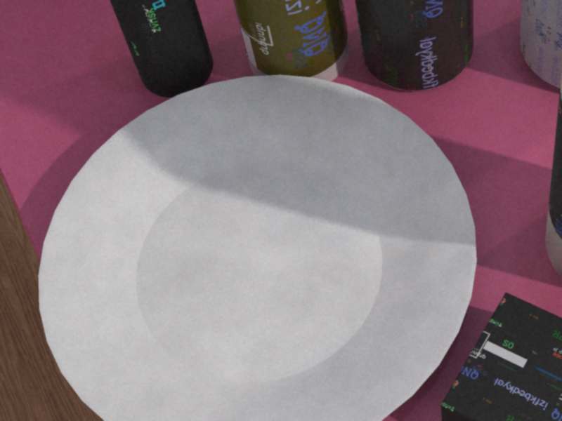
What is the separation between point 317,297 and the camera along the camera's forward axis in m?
0.70

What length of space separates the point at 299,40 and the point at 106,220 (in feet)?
0.54

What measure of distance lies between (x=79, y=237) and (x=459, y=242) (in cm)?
23.3

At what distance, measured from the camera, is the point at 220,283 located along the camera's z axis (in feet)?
2.36

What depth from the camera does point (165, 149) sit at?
0.77 metres

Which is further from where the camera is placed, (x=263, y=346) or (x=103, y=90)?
(x=103, y=90)

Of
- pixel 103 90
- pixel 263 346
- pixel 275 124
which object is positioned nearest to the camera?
pixel 263 346

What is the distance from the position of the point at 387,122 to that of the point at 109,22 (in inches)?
9.03

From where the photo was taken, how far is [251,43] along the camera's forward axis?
762mm

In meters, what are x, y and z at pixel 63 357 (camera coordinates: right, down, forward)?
(-0.126, 0.085, 0.688)

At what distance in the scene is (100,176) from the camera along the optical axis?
2.474 ft

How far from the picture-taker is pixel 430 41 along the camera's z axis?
0.73 metres

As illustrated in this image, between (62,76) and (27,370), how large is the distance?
2.687ft

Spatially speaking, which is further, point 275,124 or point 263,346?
point 275,124

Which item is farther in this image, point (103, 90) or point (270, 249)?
point (103, 90)

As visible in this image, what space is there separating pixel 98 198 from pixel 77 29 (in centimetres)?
15.9

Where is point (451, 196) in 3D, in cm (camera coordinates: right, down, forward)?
(10.2, -0.9, 70.9)

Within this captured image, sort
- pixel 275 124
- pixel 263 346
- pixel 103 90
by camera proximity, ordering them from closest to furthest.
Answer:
pixel 263 346, pixel 275 124, pixel 103 90

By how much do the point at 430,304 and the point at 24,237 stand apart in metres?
1.09

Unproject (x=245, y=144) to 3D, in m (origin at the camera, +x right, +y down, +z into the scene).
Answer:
(-0.023, -0.042, 0.765)

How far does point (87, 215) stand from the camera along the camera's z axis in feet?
2.44

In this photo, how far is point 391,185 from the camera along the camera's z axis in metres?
0.73

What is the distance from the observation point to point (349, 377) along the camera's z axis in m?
0.67
